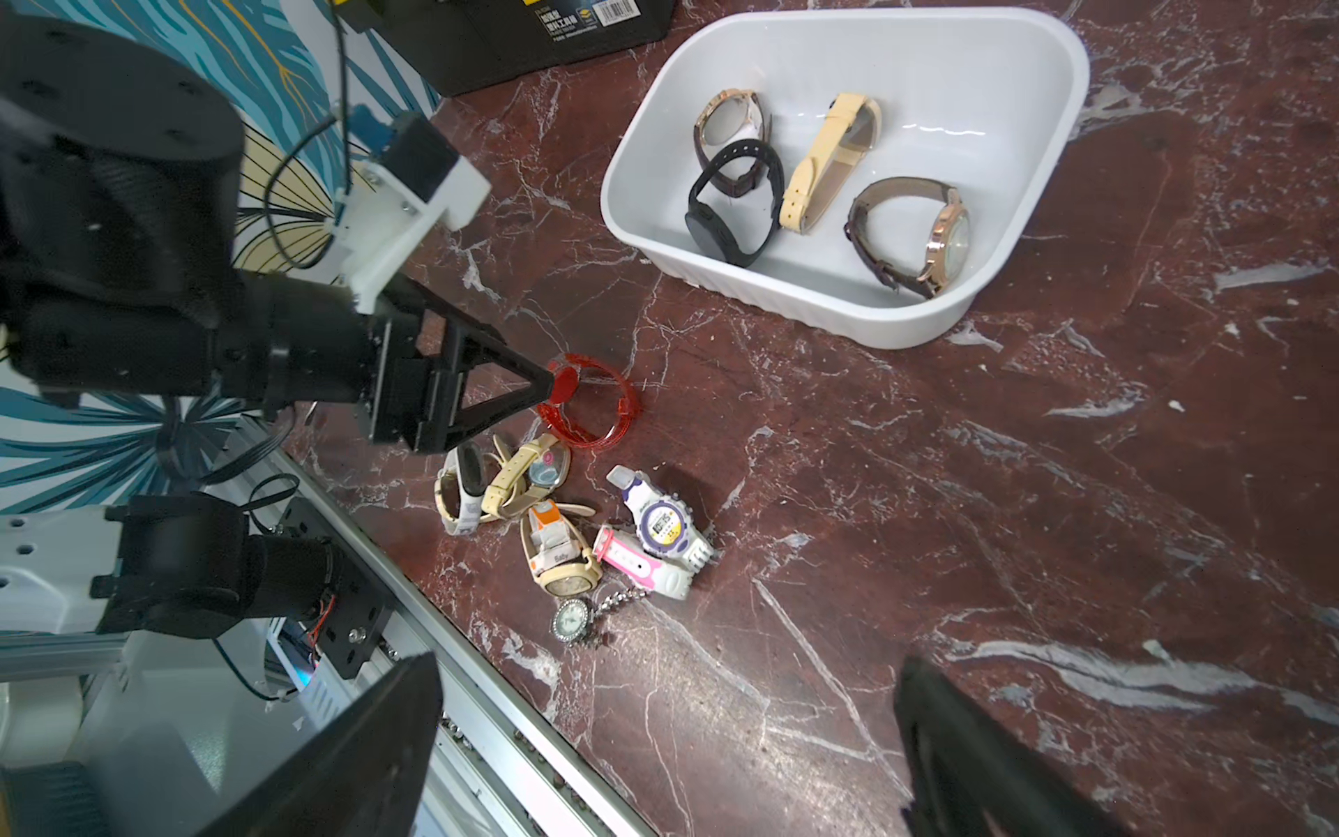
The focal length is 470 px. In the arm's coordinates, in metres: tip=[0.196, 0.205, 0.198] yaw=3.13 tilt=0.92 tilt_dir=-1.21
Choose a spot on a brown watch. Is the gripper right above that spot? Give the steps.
Brown watch: at (950, 234)
Where the gripper would land: (806, 637)
Gap right in the image ≈ 0.098 m
Gap up in the image ≈ 0.181 m
Image right, in the arm's axes = (cos(yaw), sin(yaw)) = (cos(3.13), sin(3.13)) = (-1.000, 0.012)
Image up, in the arm's axes = (-sin(yaw), cos(yaw)) = (-0.012, -1.000)
Move = gap right · image right + gap up · image up = 0.098 · (-1.000, 0.012) + 0.181 · (-0.012, -1.000) = (-0.100, -0.180) m
Goal = tip + move = (0.196, 0.205) + (-0.100, -0.180) = (0.096, 0.025) m
Distance to move = √((-0.100)² + (-0.180)²) = 0.206 m
Lined up (within 0.02 m)? 0.206 ≥ 0.02, so no
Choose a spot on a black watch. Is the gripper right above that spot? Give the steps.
Black watch: at (713, 236)
Where the gripper would land: (806, 637)
Gap right in the image ≈ -0.029 m
Gap up in the image ≈ 0.223 m
Image right, in the arm's axes = (cos(yaw), sin(yaw)) = (cos(3.13), sin(3.13)) = (-1.000, 0.012)
Image up, in the arm's axes = (-sin(yaw), cos(yaw)) = (-0.012, -1.000)
Move = gap right · image right + gap up · image up = -0.029 · (-1.000, 0.012) + 0.223 · (-0.012, -1.000) = (0.026, -0.223) m
Goal = tip + move = (0.196, 0.205) + (0.026, -0.223) = (0.222, -0.018) m
Distance to move = √(0.026² + (-0.223)²) = 0.225 m
Lined up (within 0.02 m)? 0.225 ≥ 0.02, so no
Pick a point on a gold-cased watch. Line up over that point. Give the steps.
Gold-cased watch: at (848, 134)
Where the gripper would land: (806, 637)
Gap right in the image ≈ 0.060 m
Gap up in the image ≈ 0.280 m
Image right, in the arm's axes = (cos(yaw), sin(yaw)) = (cos(3.13), sin(3.13)) = (-1.000, 0.012)
Image up, in the arm's axes = (-sin(yaw), cos(yaw)) = (-0.012, -1.000)
Move = gap right · image right + gap up · image up = 0.060 · (-1.000, 0.012) + 0.280 · (-0.012, -1.000) = (-0.063, -0.279) m
Goal = tip + move = (0.196, 0.205) + (-0.063, -0.279) = (0.133, -0.074) m
Distance to move = √((-0.063)² + (-0.279)²) = 0.286 m
Already lined up (within 0.02 m)? 0.286 ≥ 0.02, so no
